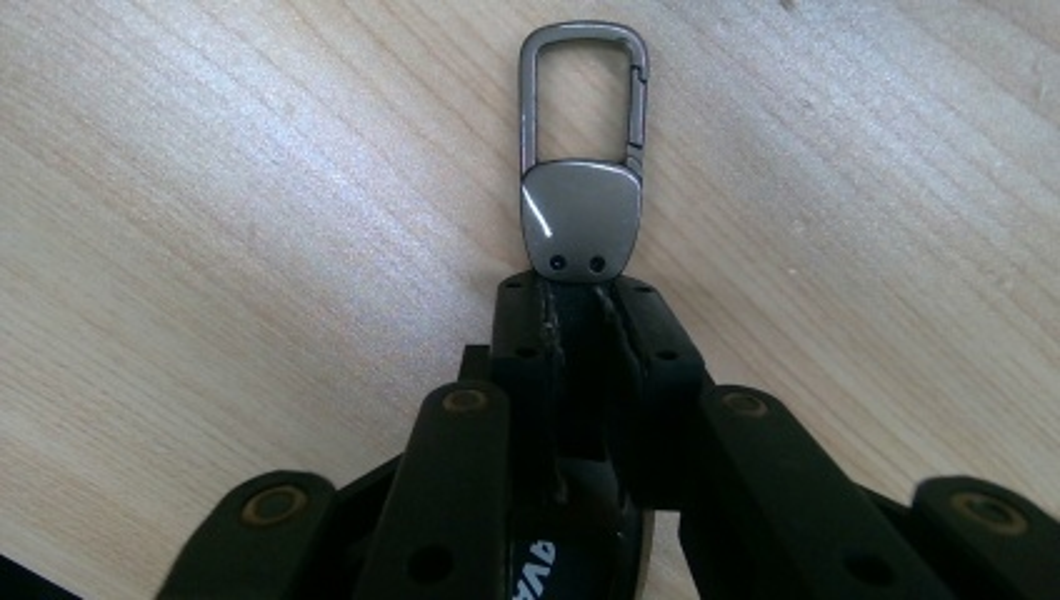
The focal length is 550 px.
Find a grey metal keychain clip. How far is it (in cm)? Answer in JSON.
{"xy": [578, 206], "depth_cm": 8.2}
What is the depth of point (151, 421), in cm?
11.6
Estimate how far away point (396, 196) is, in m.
0.101
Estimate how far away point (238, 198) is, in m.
0.101
